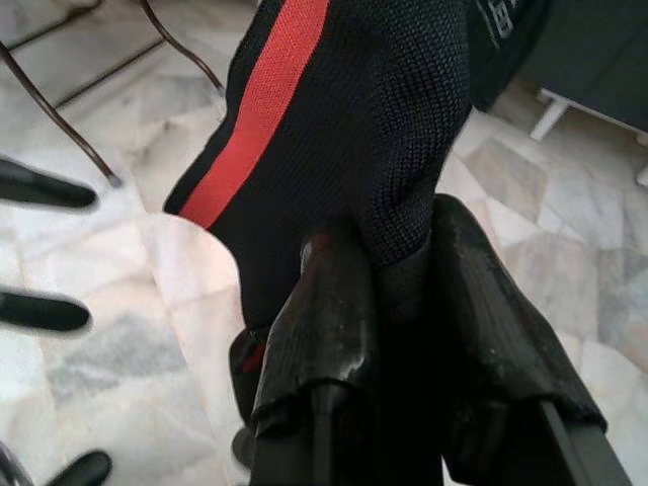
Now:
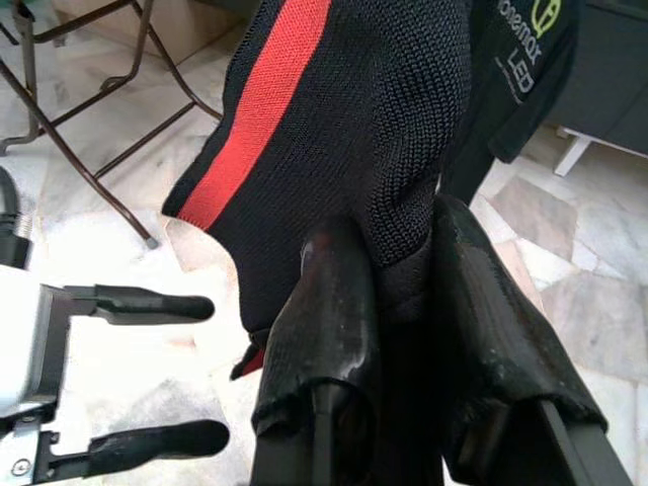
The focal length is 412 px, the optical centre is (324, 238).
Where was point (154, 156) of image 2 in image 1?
[121, 94]
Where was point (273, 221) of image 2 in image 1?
moved
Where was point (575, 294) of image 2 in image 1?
[536, 254]
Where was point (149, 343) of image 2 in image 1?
[108, 280]
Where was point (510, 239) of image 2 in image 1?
[480, 198]
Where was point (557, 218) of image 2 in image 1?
[527, 181]
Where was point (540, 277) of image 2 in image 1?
[505, 237]
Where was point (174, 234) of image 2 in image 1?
[140, 174]
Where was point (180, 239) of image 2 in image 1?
[145, 179]
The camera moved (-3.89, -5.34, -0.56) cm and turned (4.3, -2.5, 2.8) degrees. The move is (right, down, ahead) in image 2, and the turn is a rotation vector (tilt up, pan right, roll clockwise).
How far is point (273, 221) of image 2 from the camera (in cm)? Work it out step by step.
Match in image 1: it moved, so can't triangulate
Depth ≈ 12.4 cm
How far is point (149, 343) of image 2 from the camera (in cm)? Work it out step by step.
Match in image 1: (108, 280)
Lens distortion: small
Without the rotation = (108, 280) rotated by (-4.3, 2.5, -2.8) degrees = (131, 320)
Parallax in y = 320 - 343 = -23 px
Pixels from centre = 320 - 238 = 82 px
Depth = (focal length * move down - pixels from centre * move ahead) / parallax = (412 * (-5.34) - 82 * (-0.56)) / (-23) = (-2200.08 - (-45.92)) / (-23) = -2154.16 / (-23) = 93.7 cm
